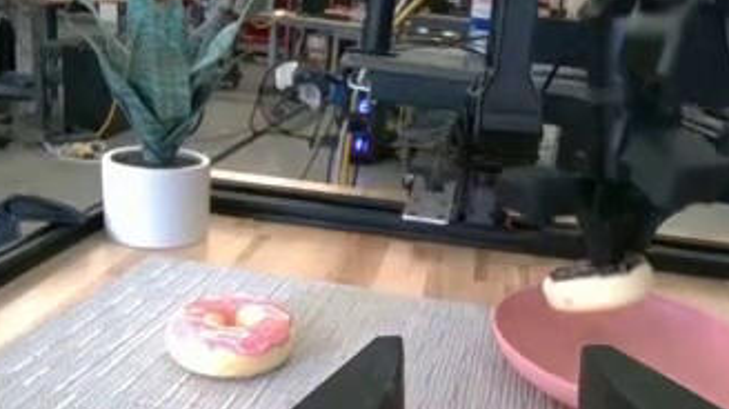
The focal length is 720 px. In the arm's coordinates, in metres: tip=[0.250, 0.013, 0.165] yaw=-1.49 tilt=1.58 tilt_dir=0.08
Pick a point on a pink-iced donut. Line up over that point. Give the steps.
Pink-iced donut: pixel (232, 330)
Going straight down, the gripper lands: below the image
Error right in the image ≈ -0.132 m
Error up in the image ≈ 0.348 m
Image right, in the arm's axes = (cos(yaw), sin(yaw)) = (cos(-1.49), sin(-1.49)) = (0.081, -0.997)
Image up, in the arm's axes = (-sin(yaw), cos(yaw)) = (0.997, 0.081)
Move = error right × image right + error up × image up = -0.132 × (0.081, -0.997) + 0.348 × (0.997, 0.081) = (0.336, 0.160) m
New position = tip + move = (0.250, 0.013) + (0.336, 0.160) = (0.586, 0.173) m
Length of the move = √(0.336² + 0.160²) = 0.372 m
Lined up before the move (within 0.02 m)? 0.372 ≥ 0.02, so no
